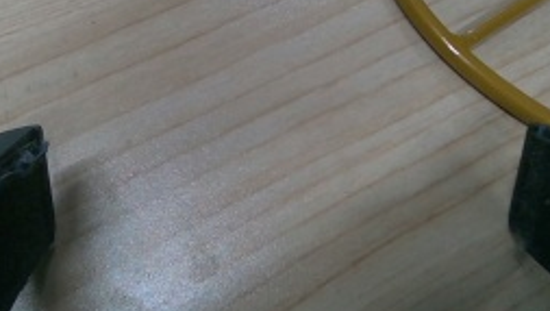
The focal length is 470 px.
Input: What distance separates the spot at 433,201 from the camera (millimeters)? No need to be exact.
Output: ~119 mm
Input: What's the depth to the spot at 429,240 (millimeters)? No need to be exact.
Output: ~116 mm
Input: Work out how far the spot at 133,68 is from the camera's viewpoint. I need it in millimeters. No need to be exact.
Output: ~124 mm
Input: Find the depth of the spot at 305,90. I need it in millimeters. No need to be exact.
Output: ~126 mm
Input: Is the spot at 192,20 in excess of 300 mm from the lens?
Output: No
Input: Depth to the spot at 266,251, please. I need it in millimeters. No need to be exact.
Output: ~112 mm
